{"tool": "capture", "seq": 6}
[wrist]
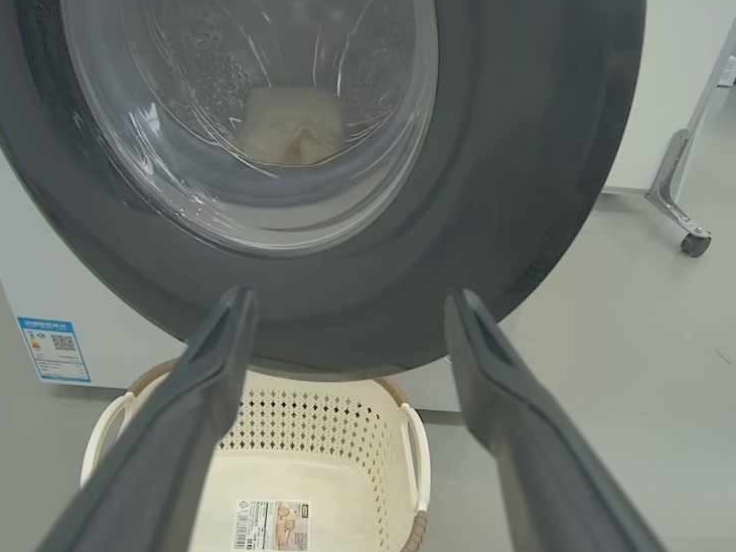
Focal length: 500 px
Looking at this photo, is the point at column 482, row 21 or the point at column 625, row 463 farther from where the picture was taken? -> the point at column 625, row 463
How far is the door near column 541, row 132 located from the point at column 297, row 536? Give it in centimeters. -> 47.9 cm
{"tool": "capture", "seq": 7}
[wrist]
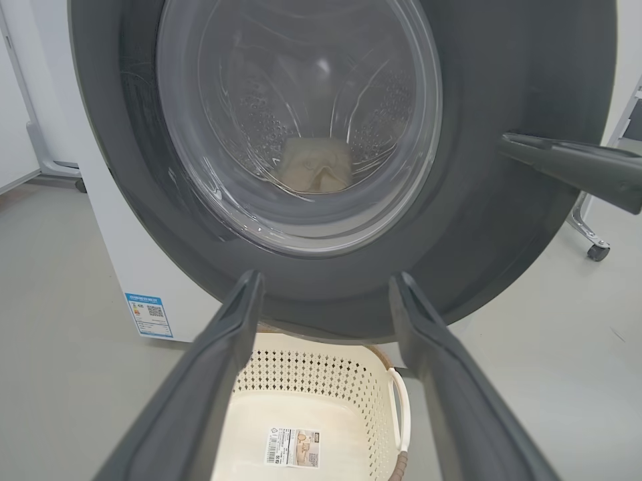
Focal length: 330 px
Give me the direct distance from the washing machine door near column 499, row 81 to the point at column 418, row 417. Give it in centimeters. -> 53.3 cm
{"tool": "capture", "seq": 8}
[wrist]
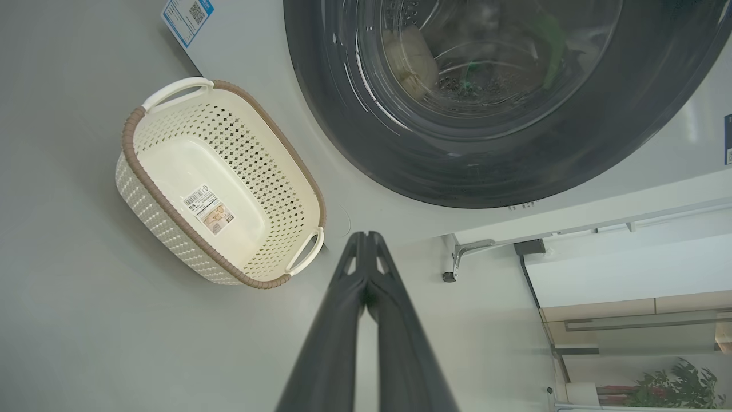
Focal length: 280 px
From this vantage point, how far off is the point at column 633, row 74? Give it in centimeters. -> 29.1 cm
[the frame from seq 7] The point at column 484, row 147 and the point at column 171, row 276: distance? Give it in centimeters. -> 48.1 cm
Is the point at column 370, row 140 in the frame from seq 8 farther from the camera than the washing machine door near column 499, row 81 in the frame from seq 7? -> yep
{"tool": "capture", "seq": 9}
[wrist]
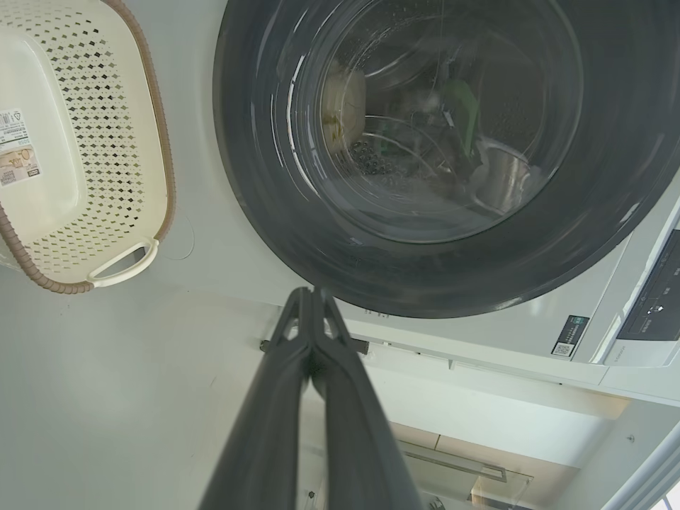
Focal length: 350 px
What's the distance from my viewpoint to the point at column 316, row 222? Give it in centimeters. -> 46.6 cm
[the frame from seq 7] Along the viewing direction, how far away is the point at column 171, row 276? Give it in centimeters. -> 52.5 cm
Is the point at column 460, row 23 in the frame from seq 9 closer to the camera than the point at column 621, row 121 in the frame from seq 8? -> nope
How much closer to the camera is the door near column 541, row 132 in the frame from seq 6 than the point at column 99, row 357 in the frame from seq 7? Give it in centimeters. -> 38.1 cm
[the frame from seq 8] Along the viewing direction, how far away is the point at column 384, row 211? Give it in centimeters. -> 53.5 cm
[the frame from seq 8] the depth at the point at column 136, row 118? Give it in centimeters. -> 31.8 cm
